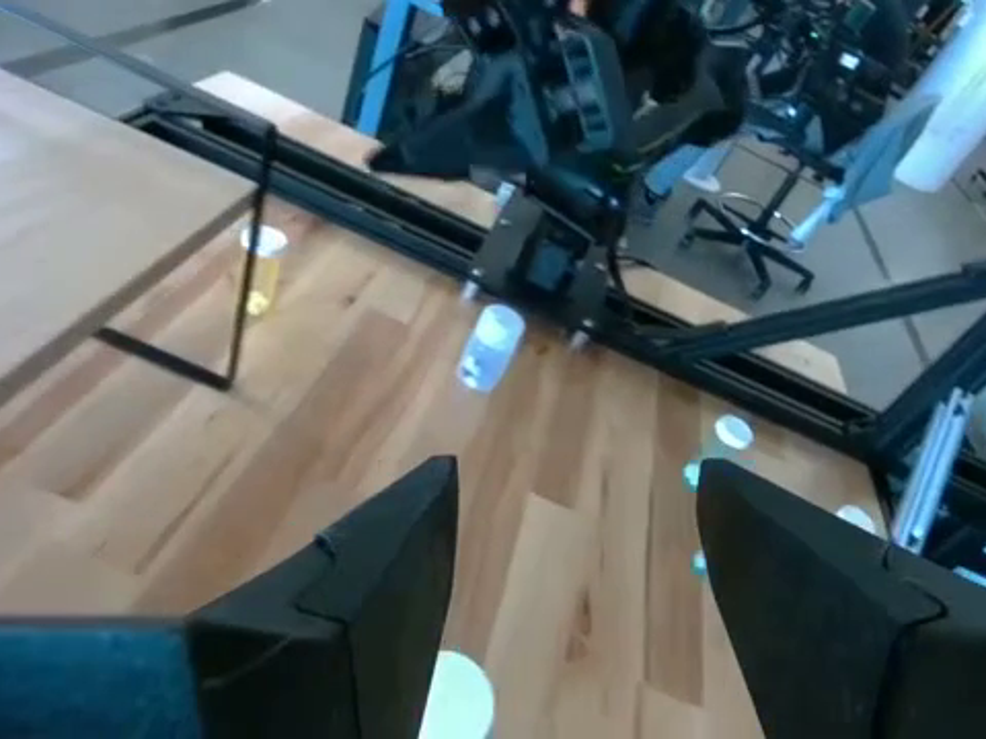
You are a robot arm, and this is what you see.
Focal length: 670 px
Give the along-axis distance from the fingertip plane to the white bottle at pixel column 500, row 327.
36.7 centimetres
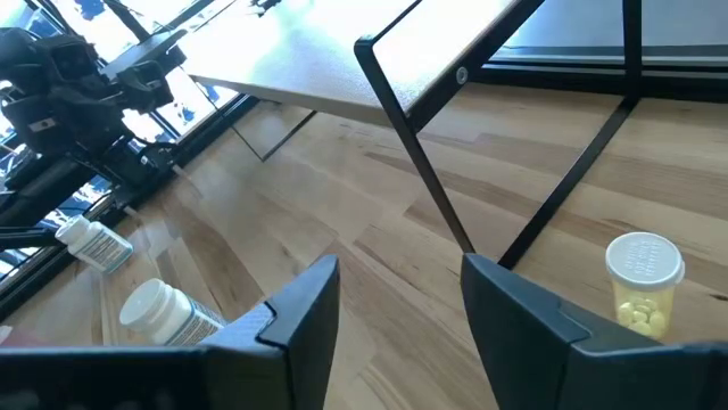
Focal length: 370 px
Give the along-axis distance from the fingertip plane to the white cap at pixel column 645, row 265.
4.3 centimetres
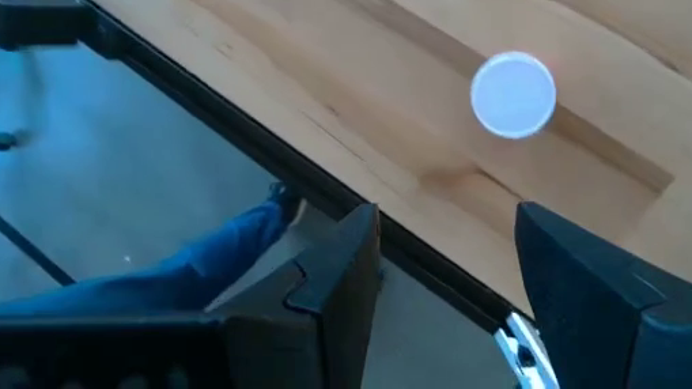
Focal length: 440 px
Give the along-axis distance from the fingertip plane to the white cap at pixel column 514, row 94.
4.3 centimetres
